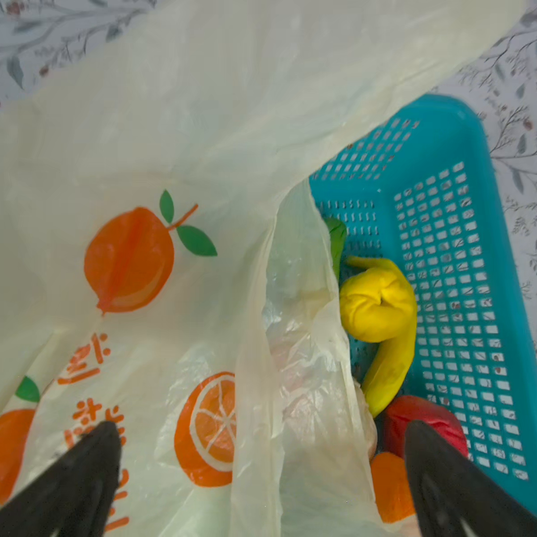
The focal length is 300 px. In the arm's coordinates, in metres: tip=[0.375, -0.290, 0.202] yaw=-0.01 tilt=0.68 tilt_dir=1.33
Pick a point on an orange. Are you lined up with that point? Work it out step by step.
Orange: at (205, 437)
Where the gripper would land if it went straight down: (239, 392)
Error right in the image ≈ -0.018 m
Error up in the image ≈ -0.021 m
Image right, in the arm's axes = (cos(yaw), sin(yaw)) = (cos(-0.01), sin(-0.01)) = (1.000, -0.010)
Image up, in the arm's axes = (-sin(yaw), cos(yaw)) = (0.010, 1.000)
Move = error right · image right + error up · image up = -0.018 · (1.000, -0.010) + (-0.021) · (0.010, 1.000) = (-0.018, -0.021) m
Target = tip + move = (0.375, -0.290) + (-0.018, -0.021) = (0.357, -0.311) m
Length of the move = √((-0.018)² + (-0.021)²) = 0.028 m
Lined up (within 0.02 m)? 0.028 ≥ 0.02, so no
